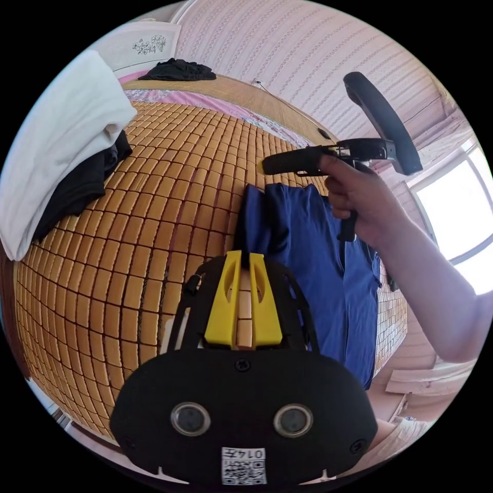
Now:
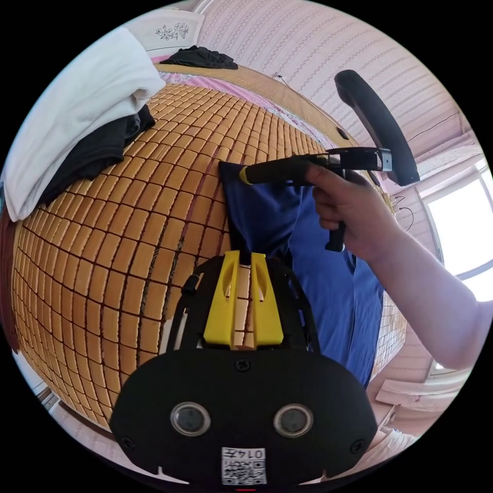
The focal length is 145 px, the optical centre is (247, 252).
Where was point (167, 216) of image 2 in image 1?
[151, 248]
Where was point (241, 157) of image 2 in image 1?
[219, 178]
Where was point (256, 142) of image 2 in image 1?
[234, 158]
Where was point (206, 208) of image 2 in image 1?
[187, 236]
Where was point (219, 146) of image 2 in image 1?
[196, 168]
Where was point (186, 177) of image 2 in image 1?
[166, 206]
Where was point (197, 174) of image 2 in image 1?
[176, 202]
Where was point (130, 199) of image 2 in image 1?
[116, 234]
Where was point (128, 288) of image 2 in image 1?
[124, 319]
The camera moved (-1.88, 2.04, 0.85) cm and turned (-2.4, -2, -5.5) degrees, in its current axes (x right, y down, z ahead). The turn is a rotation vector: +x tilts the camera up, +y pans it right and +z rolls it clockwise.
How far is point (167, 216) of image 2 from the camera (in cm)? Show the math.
Same point in image 1: (151, 248)
Lens distortion: too large to triangulate
Depth by eye ≈ 16.3 cm
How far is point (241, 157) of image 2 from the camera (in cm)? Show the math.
Same point in image 1: (219, 178)
Lens distortion: too large to triangulate
Depth by eye ≈ 23.2 cm
